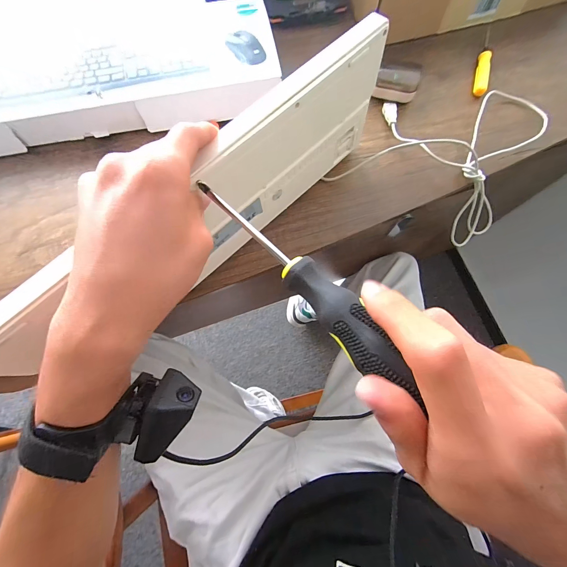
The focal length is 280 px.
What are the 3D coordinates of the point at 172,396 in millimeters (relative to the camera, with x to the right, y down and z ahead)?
(-73, 74, 185)

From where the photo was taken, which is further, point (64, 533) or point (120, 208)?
point (64, 533)

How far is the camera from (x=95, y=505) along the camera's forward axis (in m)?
0.20

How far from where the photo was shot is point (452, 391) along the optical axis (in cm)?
9.9

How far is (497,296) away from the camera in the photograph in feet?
3.45

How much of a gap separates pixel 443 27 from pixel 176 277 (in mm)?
560

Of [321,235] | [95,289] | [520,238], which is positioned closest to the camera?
[95,289]

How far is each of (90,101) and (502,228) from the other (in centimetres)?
122.7

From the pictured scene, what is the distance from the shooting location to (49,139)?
0.37 meters

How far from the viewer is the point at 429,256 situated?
1251mm

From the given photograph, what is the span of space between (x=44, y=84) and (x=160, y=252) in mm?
400

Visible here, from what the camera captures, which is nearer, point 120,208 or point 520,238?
point 120,208

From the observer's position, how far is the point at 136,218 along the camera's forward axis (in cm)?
14.2

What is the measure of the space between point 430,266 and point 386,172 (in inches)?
40.76

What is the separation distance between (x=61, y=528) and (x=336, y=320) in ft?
0.73

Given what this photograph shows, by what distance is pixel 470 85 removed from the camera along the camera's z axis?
1.328 feet

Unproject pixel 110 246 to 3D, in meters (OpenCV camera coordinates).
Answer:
(-0.086, -0.018, 0.140)

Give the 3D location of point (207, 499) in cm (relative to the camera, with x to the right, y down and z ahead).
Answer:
(-10.3, 29.2, 38.3)

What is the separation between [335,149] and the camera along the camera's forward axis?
31.8 cm

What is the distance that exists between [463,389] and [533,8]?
66.3 centimetres

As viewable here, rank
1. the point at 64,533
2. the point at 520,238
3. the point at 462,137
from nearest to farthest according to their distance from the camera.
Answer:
1. the point at 64,533
2. the point at 462,137
3. the point at 520,238

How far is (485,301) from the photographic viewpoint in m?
1.09
